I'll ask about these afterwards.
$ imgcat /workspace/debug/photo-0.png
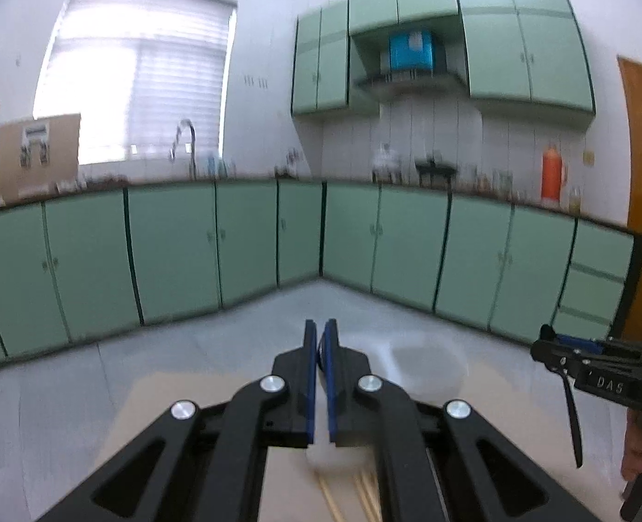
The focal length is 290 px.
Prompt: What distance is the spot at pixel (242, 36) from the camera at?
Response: around 1.73 metres

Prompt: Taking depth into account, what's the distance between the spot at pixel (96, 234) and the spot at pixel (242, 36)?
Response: around 1.90 metres

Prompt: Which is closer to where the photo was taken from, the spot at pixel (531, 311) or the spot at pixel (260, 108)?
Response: the spot at pixel (531, 311)

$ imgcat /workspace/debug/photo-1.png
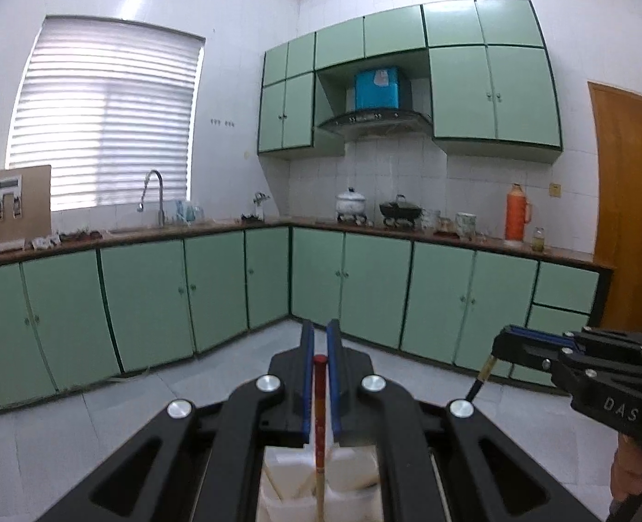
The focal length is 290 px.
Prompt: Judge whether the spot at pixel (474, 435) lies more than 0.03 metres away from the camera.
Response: yes

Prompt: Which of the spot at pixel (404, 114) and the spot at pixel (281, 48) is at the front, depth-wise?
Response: the spot at pixel (404, 114)

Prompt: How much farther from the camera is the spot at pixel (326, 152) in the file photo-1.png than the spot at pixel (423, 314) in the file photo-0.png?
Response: 0.60 metres

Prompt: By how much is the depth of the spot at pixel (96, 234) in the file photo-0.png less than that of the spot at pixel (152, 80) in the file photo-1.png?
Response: 0.49 metres

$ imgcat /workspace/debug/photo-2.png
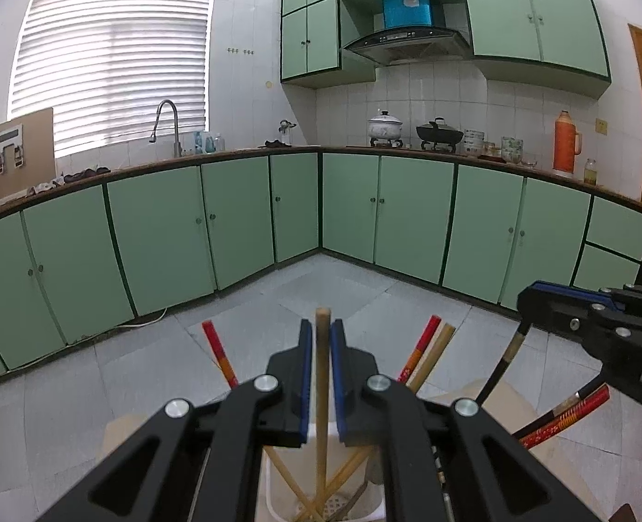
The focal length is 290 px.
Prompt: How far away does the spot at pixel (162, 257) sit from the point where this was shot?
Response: around 1.25 metres

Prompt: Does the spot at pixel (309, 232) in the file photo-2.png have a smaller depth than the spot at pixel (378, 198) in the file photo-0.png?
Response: no

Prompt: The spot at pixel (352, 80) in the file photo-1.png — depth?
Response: around 2.03 metres

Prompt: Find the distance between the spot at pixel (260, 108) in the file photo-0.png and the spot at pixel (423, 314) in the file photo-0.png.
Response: around 2.00 metres

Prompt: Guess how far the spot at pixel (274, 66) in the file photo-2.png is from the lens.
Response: around 1.95 metres

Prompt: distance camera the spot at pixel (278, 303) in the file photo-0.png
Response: around 1.79 metres

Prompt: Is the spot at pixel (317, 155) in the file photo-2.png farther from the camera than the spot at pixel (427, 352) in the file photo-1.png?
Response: yes

